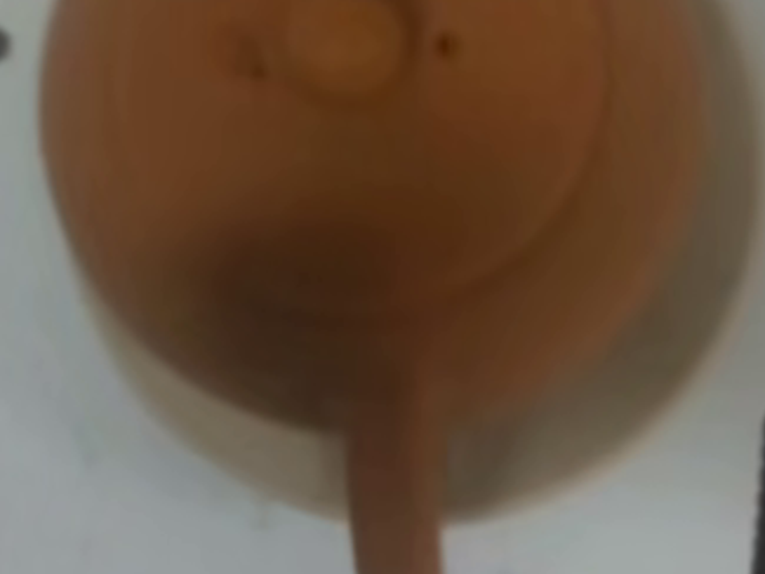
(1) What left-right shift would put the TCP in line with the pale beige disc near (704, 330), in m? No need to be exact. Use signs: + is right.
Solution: 0.06
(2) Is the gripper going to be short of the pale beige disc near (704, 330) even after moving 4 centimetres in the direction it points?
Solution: Yes.
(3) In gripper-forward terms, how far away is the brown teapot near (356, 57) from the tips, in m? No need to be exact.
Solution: 0.05
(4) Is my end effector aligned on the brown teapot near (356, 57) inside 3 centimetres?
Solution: Yes.
